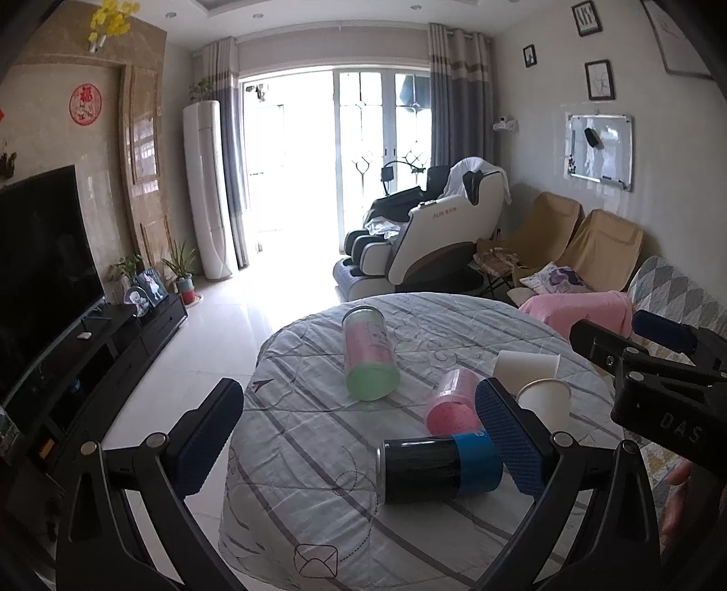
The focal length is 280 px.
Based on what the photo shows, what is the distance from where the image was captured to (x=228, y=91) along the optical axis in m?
1.91

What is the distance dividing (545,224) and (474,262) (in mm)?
636

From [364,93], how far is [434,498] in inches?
121.40

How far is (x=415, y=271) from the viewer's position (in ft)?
6.14

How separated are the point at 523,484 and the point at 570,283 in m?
1.42

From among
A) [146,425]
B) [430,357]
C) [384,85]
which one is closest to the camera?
[430,357]

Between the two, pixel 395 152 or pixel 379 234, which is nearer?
pixel 379 234

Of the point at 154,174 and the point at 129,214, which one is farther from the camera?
the point at 154,174

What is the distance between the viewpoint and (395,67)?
2030mm

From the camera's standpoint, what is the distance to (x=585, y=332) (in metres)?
0.11

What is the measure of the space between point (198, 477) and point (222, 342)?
1.76 metres

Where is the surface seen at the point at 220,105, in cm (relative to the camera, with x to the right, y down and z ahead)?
(-131.5, -186.1, 196.5)

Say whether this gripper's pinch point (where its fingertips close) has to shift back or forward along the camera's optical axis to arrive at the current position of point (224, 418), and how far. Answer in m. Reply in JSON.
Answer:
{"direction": "back", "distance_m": 0.043}

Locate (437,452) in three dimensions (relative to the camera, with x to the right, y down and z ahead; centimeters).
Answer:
(6.8, 13.0, 20.5)

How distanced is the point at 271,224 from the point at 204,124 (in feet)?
5.25

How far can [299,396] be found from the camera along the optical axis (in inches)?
13.58

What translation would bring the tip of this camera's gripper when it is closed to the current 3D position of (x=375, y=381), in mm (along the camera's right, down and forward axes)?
(21, 63, 195)

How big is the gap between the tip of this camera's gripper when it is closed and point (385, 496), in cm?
14.5

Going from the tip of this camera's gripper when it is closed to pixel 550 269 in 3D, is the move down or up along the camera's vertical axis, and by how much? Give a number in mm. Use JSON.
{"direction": "up", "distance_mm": 196}

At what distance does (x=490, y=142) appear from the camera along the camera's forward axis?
7.337 feet

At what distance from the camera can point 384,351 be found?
33.7 centimetres

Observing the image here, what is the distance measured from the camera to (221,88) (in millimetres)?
1882

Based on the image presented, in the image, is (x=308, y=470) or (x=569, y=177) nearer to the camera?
(x=308, y=470)

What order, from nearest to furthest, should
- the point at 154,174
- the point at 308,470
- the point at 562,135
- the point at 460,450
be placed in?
the point at 460,450 < the point at 308,470 < the point at 562,135 < the point at 154,174

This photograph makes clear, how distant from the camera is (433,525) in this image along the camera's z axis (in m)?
0.19

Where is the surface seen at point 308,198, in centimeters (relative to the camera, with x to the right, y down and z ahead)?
(-57.7, -119.9, 314.6)

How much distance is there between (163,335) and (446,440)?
1.87m
